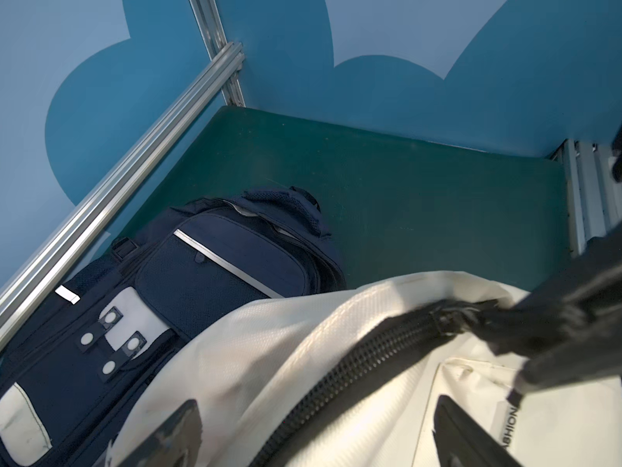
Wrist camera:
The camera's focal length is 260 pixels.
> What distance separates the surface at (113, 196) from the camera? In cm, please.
I'd say 42.8 cm.
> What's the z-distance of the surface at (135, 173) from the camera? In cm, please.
45.0 cm or so.
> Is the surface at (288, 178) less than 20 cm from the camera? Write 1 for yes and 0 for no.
0
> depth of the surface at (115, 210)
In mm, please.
The depth is 427 mm.
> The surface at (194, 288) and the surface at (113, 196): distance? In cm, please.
Approximately 22.4 cm.
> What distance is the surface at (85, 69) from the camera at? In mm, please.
I'd say 386 mm.
